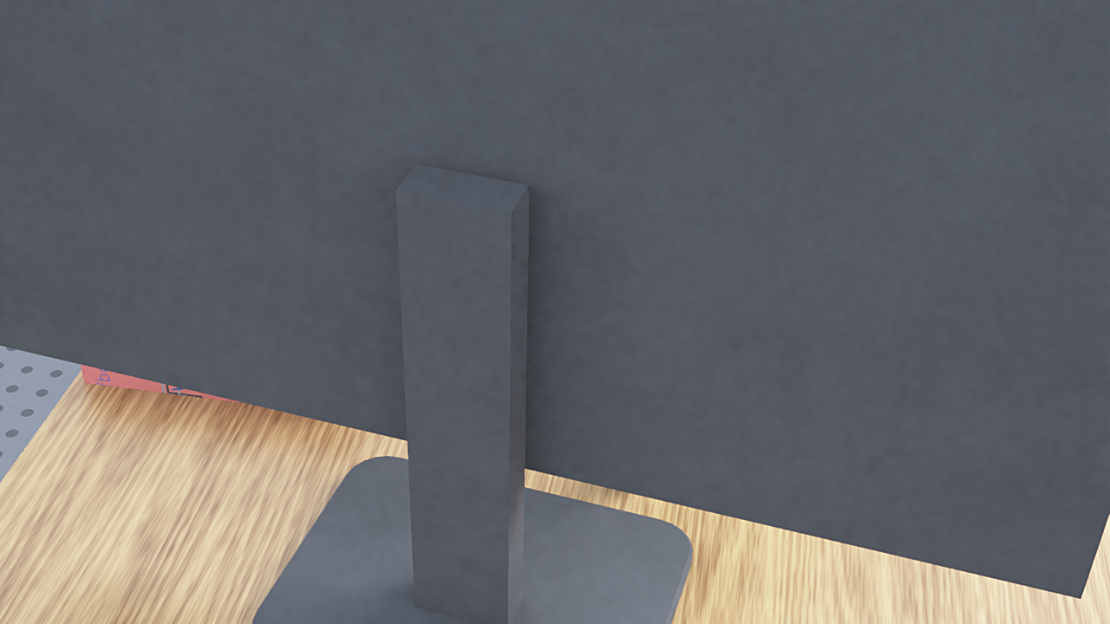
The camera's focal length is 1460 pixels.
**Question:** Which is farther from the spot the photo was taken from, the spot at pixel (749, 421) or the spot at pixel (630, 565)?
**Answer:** spot at pixel (630, 565)

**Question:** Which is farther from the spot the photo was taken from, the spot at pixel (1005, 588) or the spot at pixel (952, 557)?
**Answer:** spot at pixel (1005, 588)

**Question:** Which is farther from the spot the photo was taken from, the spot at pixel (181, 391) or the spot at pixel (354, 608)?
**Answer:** spot at pixel (181, 391)

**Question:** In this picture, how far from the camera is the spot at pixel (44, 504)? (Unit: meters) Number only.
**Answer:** 0.885

